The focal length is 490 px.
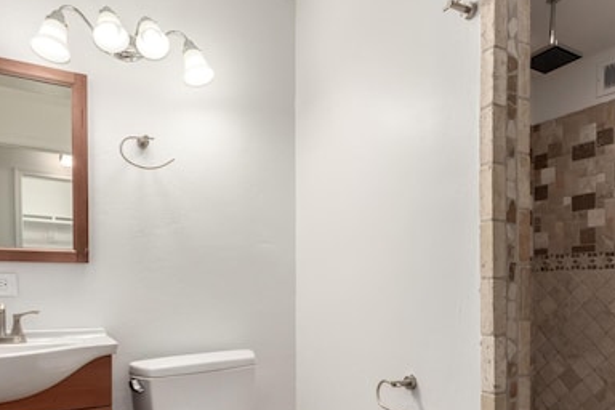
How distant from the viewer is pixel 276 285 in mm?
2317

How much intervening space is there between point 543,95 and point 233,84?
82.8 inches

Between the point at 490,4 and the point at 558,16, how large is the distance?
1533mm

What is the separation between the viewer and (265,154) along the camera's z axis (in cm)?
236

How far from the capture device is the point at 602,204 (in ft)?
9.19

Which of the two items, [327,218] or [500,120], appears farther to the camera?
[327,218]

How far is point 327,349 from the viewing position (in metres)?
2.10

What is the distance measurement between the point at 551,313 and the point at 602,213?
2.26 feet

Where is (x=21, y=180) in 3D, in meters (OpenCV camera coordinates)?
(-1.05, -0.08, 1.88)

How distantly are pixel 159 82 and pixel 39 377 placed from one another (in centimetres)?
127

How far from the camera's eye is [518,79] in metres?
1.41

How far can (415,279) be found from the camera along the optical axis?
1629mm

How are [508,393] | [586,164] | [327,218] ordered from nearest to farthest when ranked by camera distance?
[508,393]
[327,218]
[586,164]

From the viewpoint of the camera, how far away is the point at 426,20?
1671mm

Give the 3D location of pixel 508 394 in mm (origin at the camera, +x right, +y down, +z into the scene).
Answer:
(558, 526, 1285)

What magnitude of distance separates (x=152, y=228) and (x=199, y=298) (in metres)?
0.36

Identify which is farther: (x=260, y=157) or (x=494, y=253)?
(x=260, y=157)

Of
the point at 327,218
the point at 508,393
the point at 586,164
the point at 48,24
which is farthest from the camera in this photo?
the point at 586,164

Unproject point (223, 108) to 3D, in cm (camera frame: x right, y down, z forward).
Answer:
(-37, -43, 228)

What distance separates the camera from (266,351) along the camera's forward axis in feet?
7.38

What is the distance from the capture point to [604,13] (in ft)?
8.42

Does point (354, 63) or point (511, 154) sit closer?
point (511, 154)

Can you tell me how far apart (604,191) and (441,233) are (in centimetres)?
182
